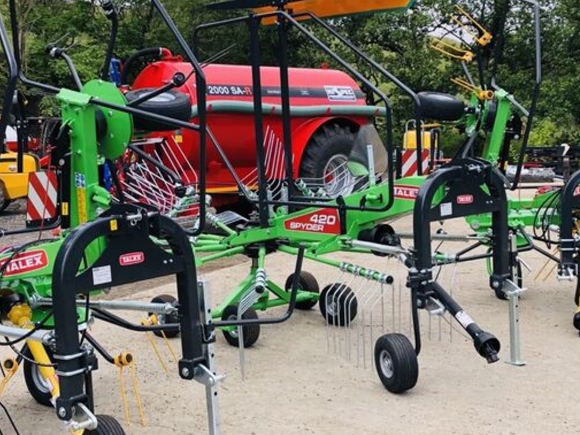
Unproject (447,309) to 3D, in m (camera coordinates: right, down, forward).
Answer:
(0.84, 0.50, 4.34)

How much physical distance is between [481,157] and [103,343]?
10.8ft

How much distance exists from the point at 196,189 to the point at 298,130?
2.28 m

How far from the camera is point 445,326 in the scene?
5887mm

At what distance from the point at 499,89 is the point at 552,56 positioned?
19.5 meters

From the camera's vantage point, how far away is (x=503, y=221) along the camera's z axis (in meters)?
4.76

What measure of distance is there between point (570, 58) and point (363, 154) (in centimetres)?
1576

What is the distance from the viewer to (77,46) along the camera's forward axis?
63.7 ft

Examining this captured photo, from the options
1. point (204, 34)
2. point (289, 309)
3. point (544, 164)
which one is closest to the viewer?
point (289, 309)

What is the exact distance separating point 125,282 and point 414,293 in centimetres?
183

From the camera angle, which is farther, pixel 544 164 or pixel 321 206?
pixel 544 164

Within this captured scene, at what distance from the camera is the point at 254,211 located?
6241 millimetres

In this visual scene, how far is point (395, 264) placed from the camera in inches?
334

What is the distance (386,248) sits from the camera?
481 centimetres

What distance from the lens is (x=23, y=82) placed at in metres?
3.23

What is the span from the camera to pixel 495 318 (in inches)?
243

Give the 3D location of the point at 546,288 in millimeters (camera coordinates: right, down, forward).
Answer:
(2224, 620, 7122)

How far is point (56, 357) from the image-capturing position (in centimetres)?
279

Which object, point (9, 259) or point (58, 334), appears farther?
point (9, 259)

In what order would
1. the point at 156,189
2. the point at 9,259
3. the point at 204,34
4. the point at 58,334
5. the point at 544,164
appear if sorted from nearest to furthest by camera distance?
the point at 58,334 → the point at 9,259 → the point at 156,189 → the point at 544,164 → the point at 204,34

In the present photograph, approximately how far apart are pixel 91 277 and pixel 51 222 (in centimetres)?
156

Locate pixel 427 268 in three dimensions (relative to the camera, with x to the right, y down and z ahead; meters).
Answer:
(0.74, 0.27, 4.34)
